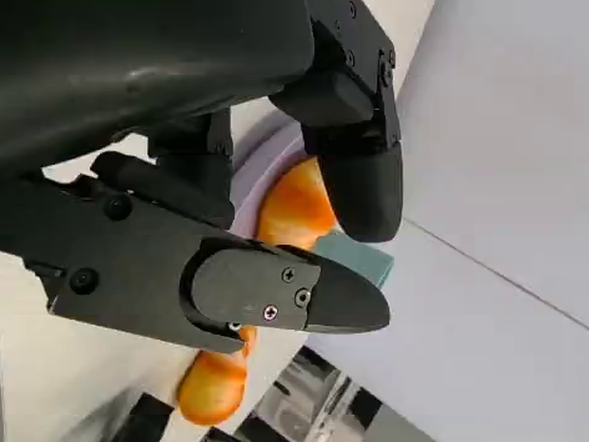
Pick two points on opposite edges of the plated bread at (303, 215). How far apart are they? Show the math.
Real size ≈ 5.9 cm
Endpoints: (272, 184), (322, 235)
Size in pixels = sqrt((322 - 272)^2 + (235 - 184)^2) = 71 px
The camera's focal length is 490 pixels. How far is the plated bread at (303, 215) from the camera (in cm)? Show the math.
Depth = focal length * real size / size in pixels = 490 * 5.9 / 71 = 40.7 cm
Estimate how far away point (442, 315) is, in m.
0.773
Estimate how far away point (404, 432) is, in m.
1.645
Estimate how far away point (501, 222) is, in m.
0.659
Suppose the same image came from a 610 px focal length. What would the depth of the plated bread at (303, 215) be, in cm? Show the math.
Depth = focal length * real size / size in pixels = 610 * 5.9 / 71 = 50.7 cm
